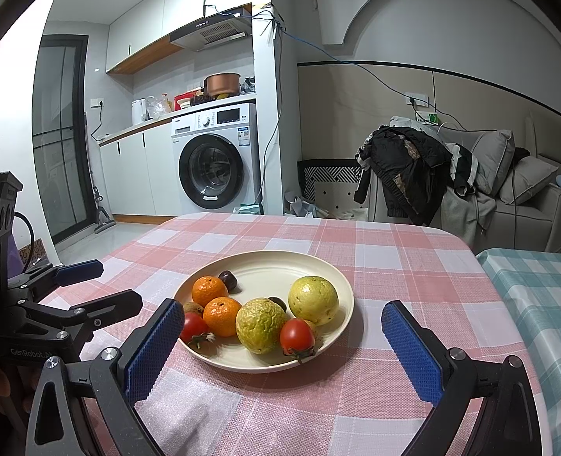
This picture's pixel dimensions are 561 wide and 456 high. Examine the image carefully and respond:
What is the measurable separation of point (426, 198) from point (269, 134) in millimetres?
873

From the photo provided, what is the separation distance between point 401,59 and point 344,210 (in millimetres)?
1280

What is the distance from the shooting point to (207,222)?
1.794ft

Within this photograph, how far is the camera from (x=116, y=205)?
1959mm

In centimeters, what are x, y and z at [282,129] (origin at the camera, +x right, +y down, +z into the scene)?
(1.1, -56.7, 129.0)

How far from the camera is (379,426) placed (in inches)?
4.71

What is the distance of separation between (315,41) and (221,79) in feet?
2.501

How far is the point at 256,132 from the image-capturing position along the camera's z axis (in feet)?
4.193

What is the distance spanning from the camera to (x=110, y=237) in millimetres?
1710

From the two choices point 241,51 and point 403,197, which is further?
point 241,51

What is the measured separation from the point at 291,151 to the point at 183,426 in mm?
1522

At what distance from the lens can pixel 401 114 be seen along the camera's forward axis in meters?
1.408

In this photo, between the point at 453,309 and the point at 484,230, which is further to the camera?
the point at 484,230

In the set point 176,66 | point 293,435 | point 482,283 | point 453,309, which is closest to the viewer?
point 293,435

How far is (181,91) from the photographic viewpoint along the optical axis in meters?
1.779

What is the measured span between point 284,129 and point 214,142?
41.6 centimetres

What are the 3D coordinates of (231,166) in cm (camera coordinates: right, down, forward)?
(-28.0, -35.4, 133.3)

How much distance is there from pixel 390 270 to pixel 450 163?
1.010m

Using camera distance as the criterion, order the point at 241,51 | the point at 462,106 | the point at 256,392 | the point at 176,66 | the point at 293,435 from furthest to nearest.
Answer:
the point at 176,66 > the point at 241,51 > the point at 462,106 > the point at 256,392 > the point at 293,435

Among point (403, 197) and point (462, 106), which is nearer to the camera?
point (403, 197)

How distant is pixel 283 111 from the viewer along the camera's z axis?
4.132 ft

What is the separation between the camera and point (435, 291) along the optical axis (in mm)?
258

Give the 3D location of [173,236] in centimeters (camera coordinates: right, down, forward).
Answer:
(-23.2, 1.7, 48.2)
